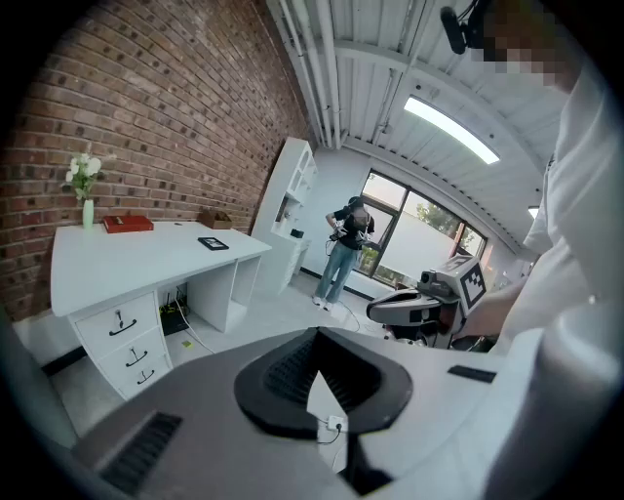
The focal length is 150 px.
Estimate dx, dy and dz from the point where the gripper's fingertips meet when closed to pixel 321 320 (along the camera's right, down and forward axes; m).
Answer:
(0.083, 0.795, 1.622)

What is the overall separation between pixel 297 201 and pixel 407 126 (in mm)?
2001

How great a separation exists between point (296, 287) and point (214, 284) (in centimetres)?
149.1

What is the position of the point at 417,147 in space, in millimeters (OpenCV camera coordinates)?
(1734, -1748, 1854)

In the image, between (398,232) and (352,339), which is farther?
(398,232)

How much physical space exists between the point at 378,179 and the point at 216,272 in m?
3.24

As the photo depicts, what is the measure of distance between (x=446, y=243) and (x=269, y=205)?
3802 millimetres

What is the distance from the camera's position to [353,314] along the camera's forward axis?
85.31 inches

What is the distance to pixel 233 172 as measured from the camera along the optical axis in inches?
44.18

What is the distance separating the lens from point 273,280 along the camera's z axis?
1783mm

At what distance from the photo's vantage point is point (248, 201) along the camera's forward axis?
1516mm

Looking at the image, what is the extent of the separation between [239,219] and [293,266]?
95.8 cm

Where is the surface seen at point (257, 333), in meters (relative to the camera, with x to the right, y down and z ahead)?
(-0.497, 0.720, 1.169)

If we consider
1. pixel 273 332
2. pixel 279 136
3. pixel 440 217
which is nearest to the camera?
pixel 273 332

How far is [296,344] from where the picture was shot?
3.24 inches

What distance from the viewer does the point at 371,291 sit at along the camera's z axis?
3.00 metres

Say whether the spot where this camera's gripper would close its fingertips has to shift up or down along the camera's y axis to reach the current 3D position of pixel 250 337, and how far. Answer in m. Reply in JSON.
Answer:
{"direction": "down", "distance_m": 0.664}

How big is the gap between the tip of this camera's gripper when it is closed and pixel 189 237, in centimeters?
92.5

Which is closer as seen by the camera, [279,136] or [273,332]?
[273,332]

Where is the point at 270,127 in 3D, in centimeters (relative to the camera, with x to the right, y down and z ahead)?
(-44.9, -129.6, 122.7)

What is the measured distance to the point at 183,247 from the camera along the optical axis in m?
0.57

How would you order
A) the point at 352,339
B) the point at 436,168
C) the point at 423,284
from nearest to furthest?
the point at 352,339 < the point at 423,284 < the point at 436,168

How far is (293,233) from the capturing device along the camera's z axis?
202.8 cm

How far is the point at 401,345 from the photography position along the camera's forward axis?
6.8cm

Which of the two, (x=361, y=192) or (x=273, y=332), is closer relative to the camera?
(x=273, y=332)

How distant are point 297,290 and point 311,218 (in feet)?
4.57

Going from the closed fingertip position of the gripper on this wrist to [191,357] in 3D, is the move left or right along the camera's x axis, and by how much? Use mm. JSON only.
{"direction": "left", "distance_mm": 814}
